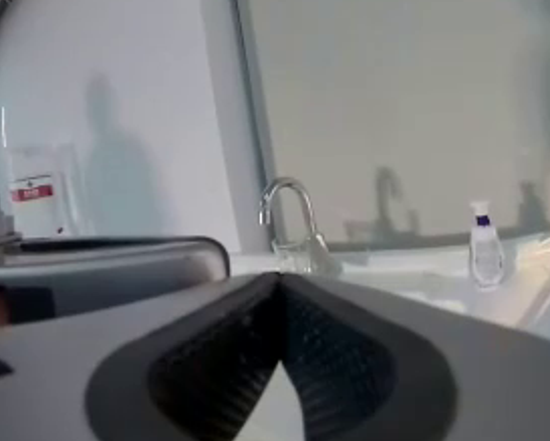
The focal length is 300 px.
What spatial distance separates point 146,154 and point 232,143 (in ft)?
1.075

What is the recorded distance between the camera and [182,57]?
0.769 metres

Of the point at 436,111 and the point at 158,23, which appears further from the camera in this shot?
the point at 158,23

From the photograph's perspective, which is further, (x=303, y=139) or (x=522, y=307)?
(x=303, y=139)

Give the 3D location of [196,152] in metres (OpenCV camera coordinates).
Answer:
(-0.224, -0.186, 0.835)

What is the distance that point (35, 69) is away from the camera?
1.312m

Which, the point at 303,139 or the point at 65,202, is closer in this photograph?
the point at 303,139

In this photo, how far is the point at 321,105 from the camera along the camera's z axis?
765 millimetres

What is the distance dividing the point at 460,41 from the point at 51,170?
166.6cm

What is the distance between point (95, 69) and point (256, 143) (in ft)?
2.432

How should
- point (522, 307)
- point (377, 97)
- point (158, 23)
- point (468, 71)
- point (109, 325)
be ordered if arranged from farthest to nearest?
point (158, 23) → point (377, 97) → point (468, 71) → point (522, 307) → point (109, 325)

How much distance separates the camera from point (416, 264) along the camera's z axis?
23.97 inches

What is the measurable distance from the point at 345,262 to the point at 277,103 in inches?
18.77

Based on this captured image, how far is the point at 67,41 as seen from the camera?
1081mm

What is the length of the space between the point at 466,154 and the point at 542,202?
221 mm

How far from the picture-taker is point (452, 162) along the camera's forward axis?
0.650 metres

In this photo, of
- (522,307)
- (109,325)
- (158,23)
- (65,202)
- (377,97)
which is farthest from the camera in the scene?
(65,202)

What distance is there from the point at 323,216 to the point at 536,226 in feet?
1.802

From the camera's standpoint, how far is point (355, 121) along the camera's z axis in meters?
0.733

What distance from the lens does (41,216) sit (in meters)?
1.247

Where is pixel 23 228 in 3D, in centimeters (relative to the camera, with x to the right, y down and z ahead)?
(-112.3, 10.2, 119.6)

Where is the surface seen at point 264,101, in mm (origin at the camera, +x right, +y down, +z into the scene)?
(-33, -345, 844)

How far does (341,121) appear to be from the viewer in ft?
2.465
